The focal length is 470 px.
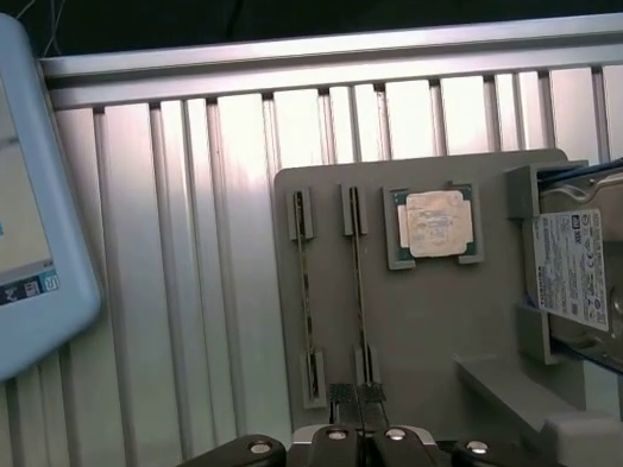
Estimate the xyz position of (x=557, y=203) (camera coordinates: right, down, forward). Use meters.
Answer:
(0.143, -0.017, 0.267)

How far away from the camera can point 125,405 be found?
332 millimetres

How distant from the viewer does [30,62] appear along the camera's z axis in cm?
30.6

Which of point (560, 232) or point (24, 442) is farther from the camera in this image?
point (24, 442)

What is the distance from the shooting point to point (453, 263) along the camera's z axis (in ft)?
1.053

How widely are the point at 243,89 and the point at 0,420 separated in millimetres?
289

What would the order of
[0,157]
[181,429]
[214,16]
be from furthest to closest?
1. [214,16]
2. [181,429]
3. [0,157]

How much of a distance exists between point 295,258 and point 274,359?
0.238 ft

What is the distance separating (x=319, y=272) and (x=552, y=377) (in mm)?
180

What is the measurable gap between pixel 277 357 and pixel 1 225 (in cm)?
19.8

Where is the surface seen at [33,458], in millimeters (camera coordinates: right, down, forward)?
(-196, 159, 333)

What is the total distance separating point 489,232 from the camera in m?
0.322

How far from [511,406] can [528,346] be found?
0.085 meters

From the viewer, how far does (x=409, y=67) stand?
33.3cm

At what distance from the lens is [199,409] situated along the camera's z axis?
33.0cm

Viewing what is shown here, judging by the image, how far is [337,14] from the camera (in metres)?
1.139

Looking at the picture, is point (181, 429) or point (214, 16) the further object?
point (214, 16)

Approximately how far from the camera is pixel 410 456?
0.094 meters

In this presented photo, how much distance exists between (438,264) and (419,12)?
1.012 metres

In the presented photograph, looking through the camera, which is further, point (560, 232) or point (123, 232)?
point (123, 232)

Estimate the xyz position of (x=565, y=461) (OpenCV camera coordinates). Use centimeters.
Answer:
(10.5, 9.4, 18.7)

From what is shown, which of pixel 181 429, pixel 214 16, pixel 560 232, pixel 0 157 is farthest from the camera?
pixel 214 16

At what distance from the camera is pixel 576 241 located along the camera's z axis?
248mm
